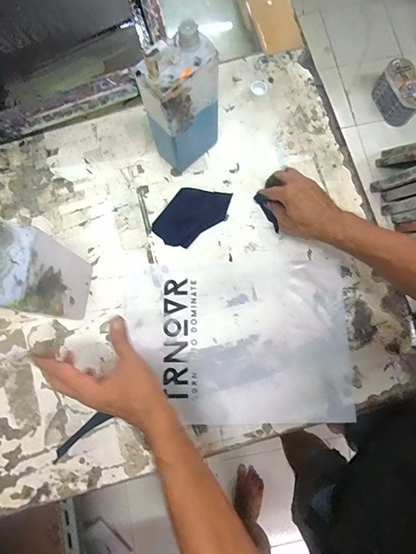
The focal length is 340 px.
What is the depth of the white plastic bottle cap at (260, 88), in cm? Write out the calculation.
Edge pixels: (250, 88), (267, 88)
Physical size ≈ 3.0 cm
Apparent size = 267 − 250 = 17 px
Distance from the camera = focal length × physical size / apparent size = 340 × 3.0 / 17 = 60.0 cm
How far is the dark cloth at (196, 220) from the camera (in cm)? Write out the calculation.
Edge pixels: (165, 244), (218, 192)
Physical size ≈ 12.4 cm
Apparent size = √((218 − 165)² + (244 − 192)²) = 74 px
Distance from the camera = focal length × physical size / apparent size = 340 × 12.4 / 74 = 57.0 cm
